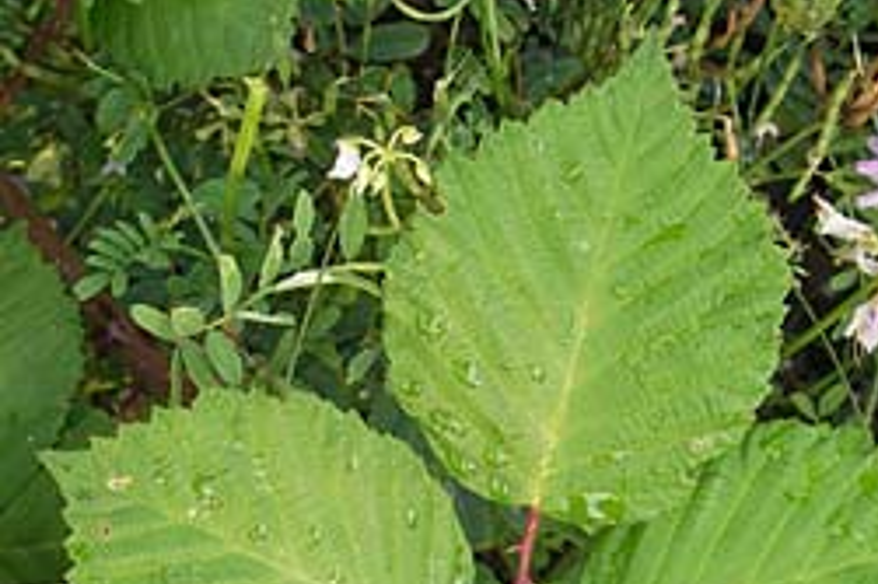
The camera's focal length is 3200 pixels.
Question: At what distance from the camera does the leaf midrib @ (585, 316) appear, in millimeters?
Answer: Somewhere near 541 mm.

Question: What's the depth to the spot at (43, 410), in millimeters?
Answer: 594 mm or so.

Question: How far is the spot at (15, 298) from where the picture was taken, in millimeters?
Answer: Roughly 594 mm.

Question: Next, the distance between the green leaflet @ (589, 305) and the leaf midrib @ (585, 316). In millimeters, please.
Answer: My estimate is 2 mm.

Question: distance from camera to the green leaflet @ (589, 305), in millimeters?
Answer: Estimated at 540 mm.

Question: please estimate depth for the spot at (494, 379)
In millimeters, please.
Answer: Estimated at 541 mm.

